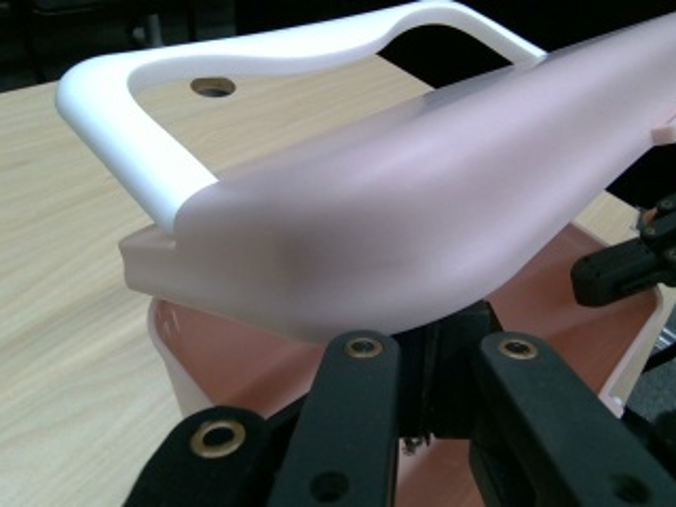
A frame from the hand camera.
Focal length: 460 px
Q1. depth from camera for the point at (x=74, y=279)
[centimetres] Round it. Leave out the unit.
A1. 34

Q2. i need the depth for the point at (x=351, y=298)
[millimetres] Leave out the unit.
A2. 79

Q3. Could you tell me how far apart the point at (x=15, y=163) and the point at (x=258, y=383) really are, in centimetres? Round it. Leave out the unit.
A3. 30

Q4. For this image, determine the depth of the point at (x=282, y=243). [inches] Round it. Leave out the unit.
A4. 3

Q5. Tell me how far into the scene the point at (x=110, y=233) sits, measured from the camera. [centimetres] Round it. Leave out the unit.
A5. 37

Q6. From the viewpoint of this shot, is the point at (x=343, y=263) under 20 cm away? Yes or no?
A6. Yes

